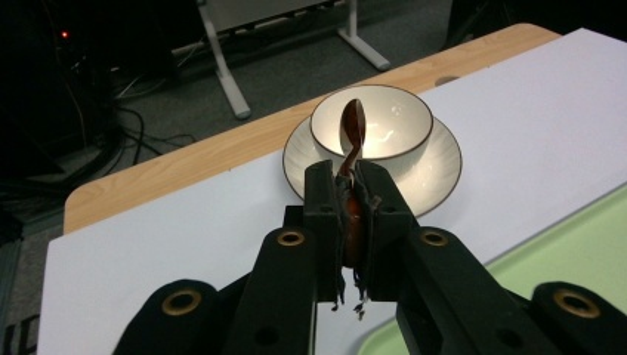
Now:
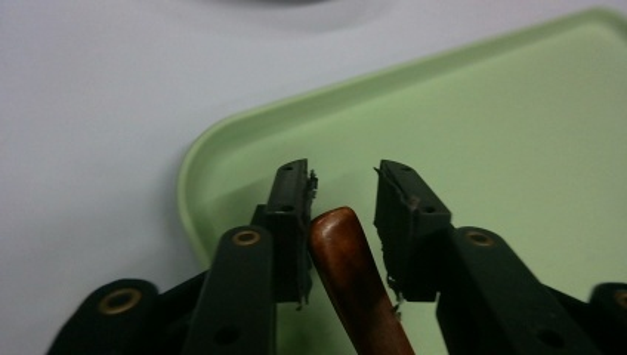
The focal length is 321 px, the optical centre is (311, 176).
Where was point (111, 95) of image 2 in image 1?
hidden
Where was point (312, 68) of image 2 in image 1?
hidden
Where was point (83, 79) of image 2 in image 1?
hidden
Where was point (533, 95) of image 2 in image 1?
[593, 274]
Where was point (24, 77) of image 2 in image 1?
hidden
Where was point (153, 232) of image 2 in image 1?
out of view
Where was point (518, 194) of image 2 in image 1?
out of view
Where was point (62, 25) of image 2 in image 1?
hidden
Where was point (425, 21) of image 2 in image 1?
[492, 217]
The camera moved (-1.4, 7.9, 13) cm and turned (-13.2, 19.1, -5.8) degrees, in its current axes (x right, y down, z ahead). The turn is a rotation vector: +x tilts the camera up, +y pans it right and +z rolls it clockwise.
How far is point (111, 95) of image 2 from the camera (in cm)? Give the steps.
In image 1: hidden, so can't triangulate
Depth by eye ≈ 13.1 cm
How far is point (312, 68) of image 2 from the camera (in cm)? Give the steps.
In image 1: hidden, so can't triangulate
Depth by eye ≈ 16.6 cm
